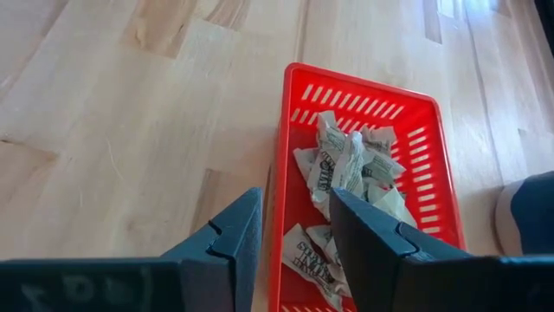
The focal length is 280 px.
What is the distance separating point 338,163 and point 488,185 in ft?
0.579

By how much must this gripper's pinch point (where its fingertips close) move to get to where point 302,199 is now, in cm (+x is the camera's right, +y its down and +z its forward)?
(0.9, 1.4, 9.1)

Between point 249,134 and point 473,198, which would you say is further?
point 473,198

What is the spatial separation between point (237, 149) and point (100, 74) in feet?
0.359

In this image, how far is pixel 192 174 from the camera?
0.189 metres

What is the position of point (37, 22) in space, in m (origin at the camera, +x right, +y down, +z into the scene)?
(-0.168, -0.093, 0.197)

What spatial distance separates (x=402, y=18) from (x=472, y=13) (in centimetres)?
12.3

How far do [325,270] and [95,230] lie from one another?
0.136 m

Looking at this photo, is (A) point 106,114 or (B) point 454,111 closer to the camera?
(A) point 106,114

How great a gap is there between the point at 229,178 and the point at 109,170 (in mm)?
75

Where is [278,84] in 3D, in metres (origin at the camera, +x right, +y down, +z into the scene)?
(0.002, -0.058, 0.235)

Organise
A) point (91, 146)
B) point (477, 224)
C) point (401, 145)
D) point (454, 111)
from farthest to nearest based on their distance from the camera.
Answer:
point (454, 111) > point (477, 224) > point (401, 145) > point (91, 146)

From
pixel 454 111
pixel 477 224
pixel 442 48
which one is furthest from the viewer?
pixel 442 48

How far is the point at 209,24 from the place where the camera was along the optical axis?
0.238 m

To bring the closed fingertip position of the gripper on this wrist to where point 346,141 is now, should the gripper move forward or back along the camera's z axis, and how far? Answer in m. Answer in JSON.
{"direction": "forward", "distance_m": 0.081}

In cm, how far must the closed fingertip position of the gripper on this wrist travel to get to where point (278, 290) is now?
4.5

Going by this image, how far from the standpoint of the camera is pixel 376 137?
211mm

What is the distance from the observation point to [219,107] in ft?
0.696

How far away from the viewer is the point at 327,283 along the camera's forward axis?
0.166 m

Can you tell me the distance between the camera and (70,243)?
6.15 inches

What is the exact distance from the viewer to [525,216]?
21.6cm

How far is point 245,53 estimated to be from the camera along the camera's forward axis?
23.7 centimetres

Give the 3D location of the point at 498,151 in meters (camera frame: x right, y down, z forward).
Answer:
(0.223, -0.003, 0.278)

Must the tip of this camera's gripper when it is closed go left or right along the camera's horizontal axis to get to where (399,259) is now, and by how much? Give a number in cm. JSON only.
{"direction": "right", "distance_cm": 1.6}

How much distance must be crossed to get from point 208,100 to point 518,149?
31.4cm

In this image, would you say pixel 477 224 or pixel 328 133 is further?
pixel 477 224

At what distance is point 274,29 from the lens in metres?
0.256
